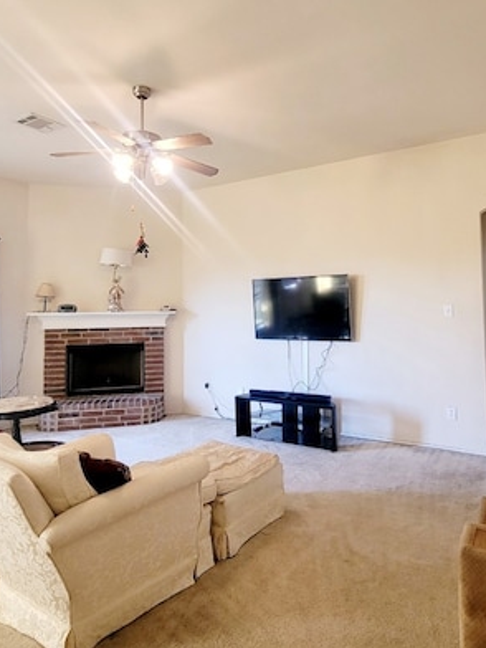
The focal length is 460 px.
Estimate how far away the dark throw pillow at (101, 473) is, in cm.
199.3
